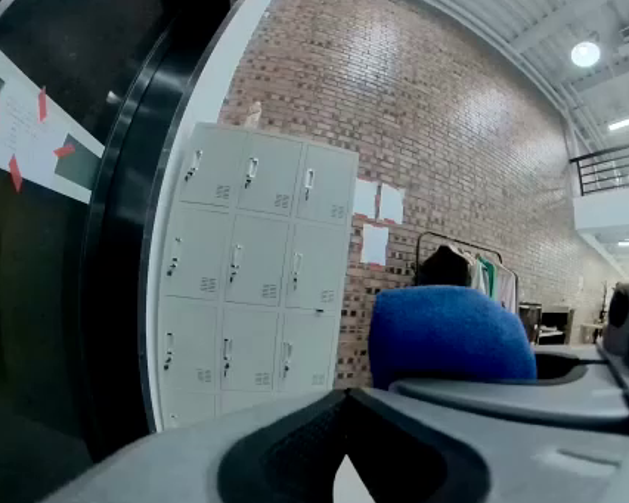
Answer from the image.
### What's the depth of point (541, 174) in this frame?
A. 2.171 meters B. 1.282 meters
A

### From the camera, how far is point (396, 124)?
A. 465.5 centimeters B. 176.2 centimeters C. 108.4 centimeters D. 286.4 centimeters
B

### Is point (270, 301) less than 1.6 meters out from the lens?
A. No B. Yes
B

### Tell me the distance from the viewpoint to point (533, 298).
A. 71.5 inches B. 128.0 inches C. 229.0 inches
A

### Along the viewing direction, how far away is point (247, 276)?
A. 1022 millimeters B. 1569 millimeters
A

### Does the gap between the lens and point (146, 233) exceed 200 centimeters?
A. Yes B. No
B

